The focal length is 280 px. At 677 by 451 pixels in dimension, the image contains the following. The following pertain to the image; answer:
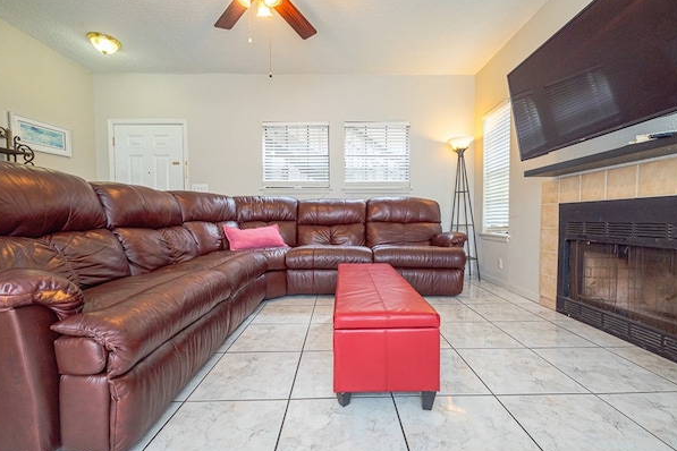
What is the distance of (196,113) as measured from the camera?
3837mm

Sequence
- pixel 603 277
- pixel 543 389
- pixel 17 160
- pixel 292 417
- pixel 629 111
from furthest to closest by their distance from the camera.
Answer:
pixel 17 160 > pixel 603 277 > pixel 629 111 > pixel 543 389 > pixel 292 417

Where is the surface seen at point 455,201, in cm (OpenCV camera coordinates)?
(162, -34, 394)

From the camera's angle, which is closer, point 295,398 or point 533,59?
point 295,398

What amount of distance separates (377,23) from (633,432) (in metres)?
3.35

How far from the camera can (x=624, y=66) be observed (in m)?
1.58

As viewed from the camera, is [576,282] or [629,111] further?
[576,282]

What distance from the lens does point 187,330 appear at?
4.10 feet

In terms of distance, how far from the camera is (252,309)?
2.23 metres

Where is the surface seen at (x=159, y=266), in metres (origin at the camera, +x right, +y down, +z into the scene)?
(-1.32, 0.31, 2.00)

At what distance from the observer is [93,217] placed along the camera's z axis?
1.66 metres

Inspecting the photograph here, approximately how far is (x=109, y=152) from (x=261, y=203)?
243cm

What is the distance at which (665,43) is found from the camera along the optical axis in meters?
1.38

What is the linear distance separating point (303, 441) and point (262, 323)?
1.22 meters

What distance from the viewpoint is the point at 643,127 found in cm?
177

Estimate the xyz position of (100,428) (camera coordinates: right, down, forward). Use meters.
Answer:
(-0.75, 0.64, 0.84)

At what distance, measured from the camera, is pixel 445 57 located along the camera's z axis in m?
3.43

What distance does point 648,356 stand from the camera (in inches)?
65.0

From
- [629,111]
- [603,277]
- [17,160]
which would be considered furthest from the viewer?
[17,160]

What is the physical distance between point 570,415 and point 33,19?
16.9 feet

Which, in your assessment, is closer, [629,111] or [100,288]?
[100,288]

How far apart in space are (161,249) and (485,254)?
11.7ft

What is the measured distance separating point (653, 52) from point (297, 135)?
3297 mm
